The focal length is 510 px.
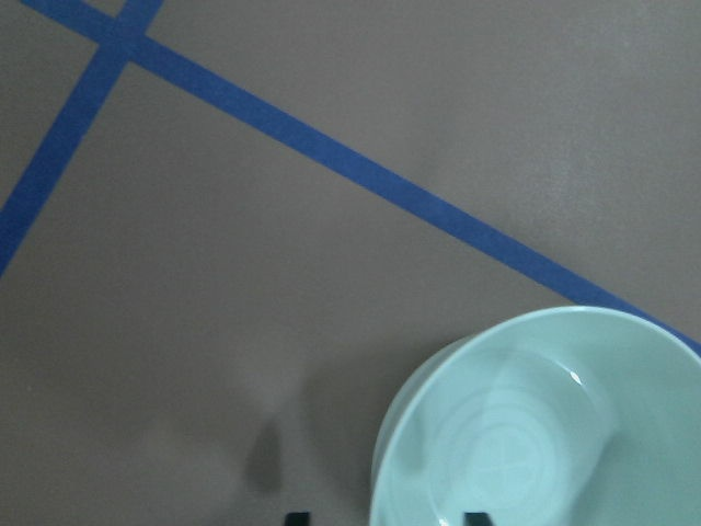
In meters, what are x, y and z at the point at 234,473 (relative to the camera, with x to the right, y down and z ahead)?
(-0.038, 0.067, 0.165)

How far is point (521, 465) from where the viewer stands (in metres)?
0.179

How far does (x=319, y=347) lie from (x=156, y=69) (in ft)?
0.345

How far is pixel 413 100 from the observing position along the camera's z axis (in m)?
0.180

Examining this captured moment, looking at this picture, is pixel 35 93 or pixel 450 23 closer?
pixel 35 93

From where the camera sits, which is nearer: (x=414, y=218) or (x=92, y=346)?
(x=92, y=346)

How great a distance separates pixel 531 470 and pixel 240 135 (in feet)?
0.502

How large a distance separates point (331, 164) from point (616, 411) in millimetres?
130

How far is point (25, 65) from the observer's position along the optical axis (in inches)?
6.19

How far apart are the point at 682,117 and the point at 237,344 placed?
0.191 m

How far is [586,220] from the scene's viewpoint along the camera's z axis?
191 millimetres

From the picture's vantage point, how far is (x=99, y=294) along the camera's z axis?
0.159m

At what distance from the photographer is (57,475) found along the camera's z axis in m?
0.155

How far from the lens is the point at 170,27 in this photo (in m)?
0.166

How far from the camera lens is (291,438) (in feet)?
0.553

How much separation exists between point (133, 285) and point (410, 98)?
113 mm

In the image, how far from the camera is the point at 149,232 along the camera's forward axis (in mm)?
162

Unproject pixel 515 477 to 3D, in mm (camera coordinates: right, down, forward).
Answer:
(58, 74, 178)

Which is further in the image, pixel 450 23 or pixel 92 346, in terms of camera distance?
pixel 450 23

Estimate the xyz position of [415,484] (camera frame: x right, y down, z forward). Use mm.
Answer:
(22, 73, 171)

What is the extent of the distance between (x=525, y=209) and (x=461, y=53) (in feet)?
0.201
